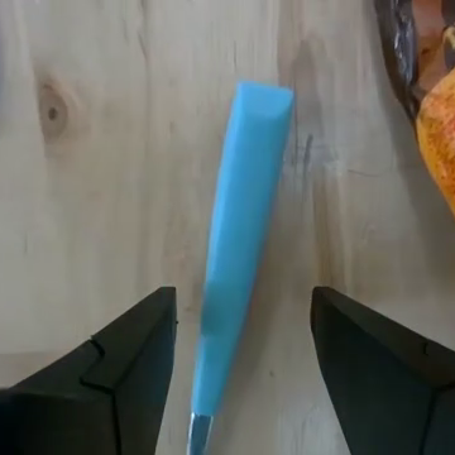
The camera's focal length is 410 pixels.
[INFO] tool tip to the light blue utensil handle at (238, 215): 0.025 m
